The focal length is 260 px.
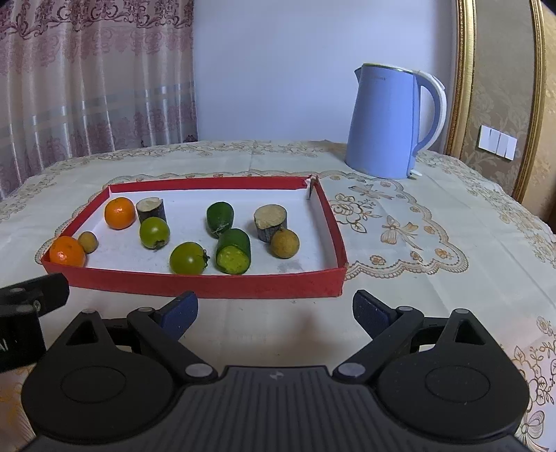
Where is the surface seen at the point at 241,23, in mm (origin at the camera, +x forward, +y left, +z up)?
(911, 164, 966)

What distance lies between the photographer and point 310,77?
97.1 centimetres

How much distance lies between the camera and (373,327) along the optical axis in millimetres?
104

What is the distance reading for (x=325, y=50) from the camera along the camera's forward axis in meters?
0.876

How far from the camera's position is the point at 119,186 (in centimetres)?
34.0

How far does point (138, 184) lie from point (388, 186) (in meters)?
0.425

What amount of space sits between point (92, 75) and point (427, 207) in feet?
3.840

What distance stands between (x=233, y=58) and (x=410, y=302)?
1248 millimetres

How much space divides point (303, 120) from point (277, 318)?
1064 millimetres

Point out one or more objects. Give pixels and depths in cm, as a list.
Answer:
- tablecloth [417,264]: 25.9 cm

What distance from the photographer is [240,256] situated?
233 millimetres

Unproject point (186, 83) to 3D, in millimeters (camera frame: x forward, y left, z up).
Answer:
(1149, 473, 779)

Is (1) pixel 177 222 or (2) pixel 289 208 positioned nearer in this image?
(1) pixel 177 222

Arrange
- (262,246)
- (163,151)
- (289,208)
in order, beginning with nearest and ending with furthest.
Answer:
(262,246) → (289,208) → (163,151)

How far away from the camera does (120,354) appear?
0.180 ft

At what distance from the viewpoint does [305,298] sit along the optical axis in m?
0.222

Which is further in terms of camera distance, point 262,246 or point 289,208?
point 289,208

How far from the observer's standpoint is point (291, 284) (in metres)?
0.206
